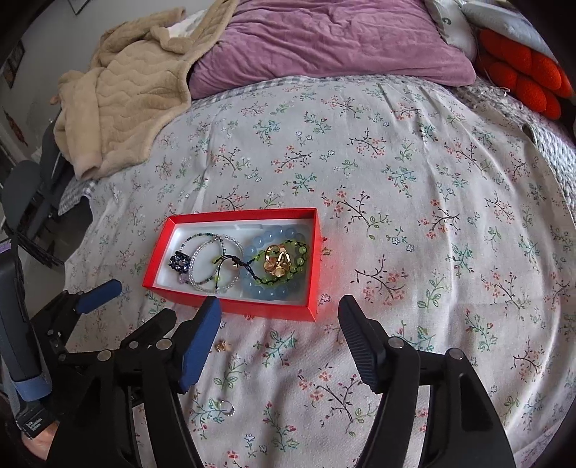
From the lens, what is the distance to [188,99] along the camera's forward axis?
1.678 feet

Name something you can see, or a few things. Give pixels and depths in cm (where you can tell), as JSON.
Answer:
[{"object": "purple pillow", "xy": [324, 47]}, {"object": "beige blanket", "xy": [122, 108], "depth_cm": 47.7}, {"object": "dark chair", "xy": [29, 202]}]

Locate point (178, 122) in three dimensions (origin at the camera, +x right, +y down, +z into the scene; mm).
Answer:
(-248, -291, 435)

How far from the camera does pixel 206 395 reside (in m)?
0.182

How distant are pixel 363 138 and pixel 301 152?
0.318ft

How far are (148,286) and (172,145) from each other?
0.331 m

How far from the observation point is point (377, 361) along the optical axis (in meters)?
0.066

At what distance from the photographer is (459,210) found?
200 mm

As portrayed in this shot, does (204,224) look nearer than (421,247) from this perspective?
No

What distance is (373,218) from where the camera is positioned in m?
0.233

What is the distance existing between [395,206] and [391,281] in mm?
90

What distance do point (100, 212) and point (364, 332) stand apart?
0.682 m

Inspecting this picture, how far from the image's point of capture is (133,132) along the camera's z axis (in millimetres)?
493

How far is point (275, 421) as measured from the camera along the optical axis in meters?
0.157

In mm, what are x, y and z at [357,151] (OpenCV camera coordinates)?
(107, -131, 282)

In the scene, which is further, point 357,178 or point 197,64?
point 197,64

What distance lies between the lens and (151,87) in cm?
43.5

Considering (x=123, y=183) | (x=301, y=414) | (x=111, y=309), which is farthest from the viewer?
(x=123, y=183)
